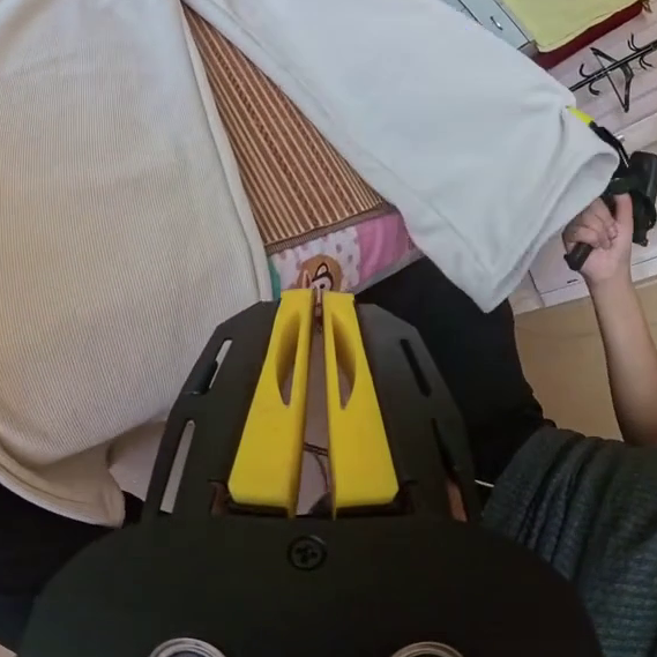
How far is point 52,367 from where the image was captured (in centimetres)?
21.8

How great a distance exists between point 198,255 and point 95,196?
4.67 inches

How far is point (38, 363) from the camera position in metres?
0.208

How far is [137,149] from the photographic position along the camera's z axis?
26.6 cm

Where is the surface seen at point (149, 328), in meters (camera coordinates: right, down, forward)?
(-0.165, 0.002, 0.272)

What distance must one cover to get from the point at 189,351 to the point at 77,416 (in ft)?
0.423

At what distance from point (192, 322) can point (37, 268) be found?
15.4cm

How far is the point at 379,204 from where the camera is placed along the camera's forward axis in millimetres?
415

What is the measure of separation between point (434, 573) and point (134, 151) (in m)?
0.379

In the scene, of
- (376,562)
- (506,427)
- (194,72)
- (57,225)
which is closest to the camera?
(376,562)

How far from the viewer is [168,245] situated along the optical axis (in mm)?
278

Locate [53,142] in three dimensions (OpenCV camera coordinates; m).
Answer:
(-0.280, -0.181, 0.220)

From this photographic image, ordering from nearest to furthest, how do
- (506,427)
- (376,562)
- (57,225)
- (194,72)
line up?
(376,562) → (57,225) → (194,72) → (506,427)

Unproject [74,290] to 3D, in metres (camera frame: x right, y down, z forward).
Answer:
(-0.220, -0.029, 0.228)

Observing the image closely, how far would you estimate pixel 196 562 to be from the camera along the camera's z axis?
4.7 cm

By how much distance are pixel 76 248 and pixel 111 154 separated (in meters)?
0.107

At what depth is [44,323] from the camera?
21.0 centimetres

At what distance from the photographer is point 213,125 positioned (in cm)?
30.7

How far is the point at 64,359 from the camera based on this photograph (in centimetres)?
22.5

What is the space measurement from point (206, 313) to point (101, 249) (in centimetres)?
11.7

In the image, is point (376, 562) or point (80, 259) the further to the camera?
point (80, 259)

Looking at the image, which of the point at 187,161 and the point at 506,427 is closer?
the point at 187,161
